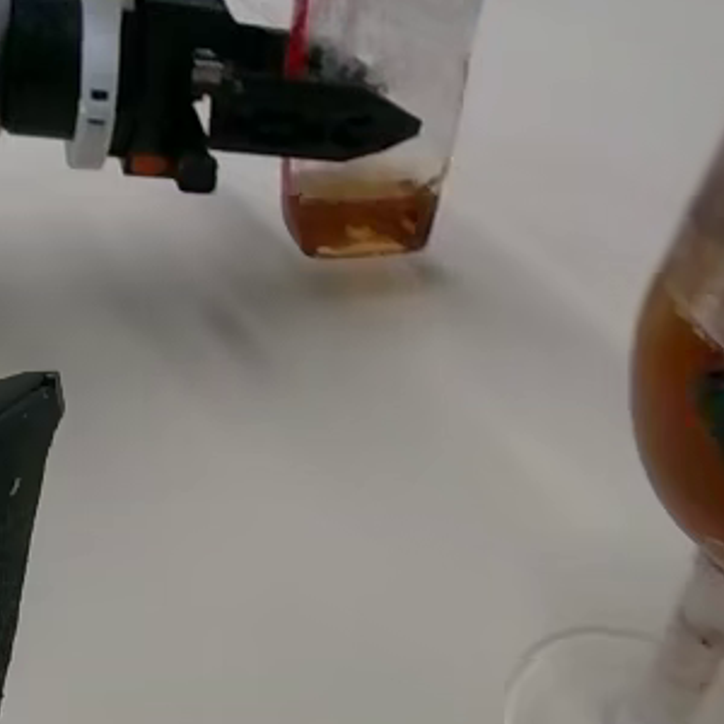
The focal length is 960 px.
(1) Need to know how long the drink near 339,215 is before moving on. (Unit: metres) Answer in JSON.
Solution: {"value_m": 0.061}
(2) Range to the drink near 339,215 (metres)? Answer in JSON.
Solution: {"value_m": 0.373}
